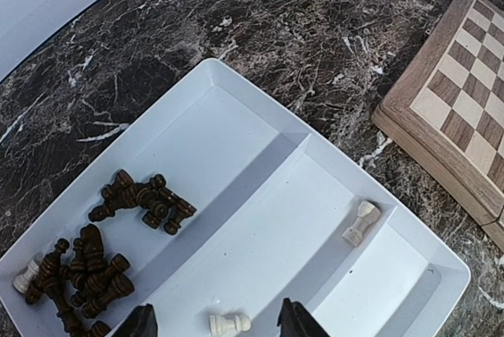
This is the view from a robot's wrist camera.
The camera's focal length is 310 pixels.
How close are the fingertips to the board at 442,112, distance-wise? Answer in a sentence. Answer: The distance separating the board at 442,112 from the fingertips is 0.244 meters.
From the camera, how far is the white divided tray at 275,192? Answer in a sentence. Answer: From where the picture was taken, the white divided tray at 275,192 is about 0.228 meters away.
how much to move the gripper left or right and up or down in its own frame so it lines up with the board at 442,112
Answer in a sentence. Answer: The sideways and vertical offset from the gripper's axis to the board at 442,112 is 0.194 meters right and 0.036 meters up.
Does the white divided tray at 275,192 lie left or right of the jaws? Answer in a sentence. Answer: The white divided tray at 275,192 is positioned to the gripper's right.
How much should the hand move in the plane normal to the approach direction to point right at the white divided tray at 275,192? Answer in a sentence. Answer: The in-plane displacement from the gripper axis to the white divided tray at 275,192 amounts to 0.045 meters right and 0.031 meters down.
